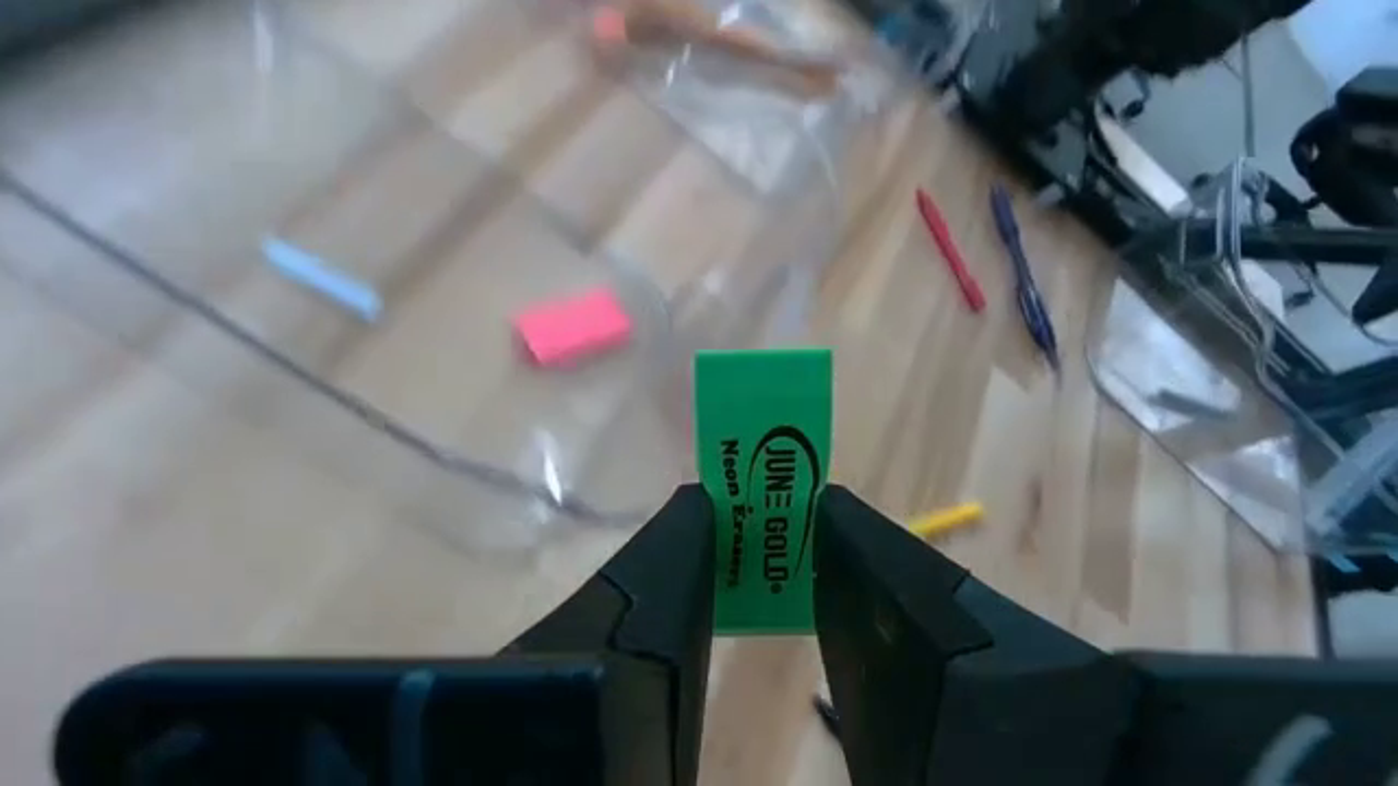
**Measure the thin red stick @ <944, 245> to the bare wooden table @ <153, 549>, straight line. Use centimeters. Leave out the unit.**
41.4

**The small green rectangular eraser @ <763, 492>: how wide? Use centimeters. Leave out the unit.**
1.6

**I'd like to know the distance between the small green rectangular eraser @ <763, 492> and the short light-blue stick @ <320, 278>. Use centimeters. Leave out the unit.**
21.8

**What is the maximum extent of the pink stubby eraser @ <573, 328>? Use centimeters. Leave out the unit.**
5.0

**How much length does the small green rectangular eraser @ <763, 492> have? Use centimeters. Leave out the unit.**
4.2

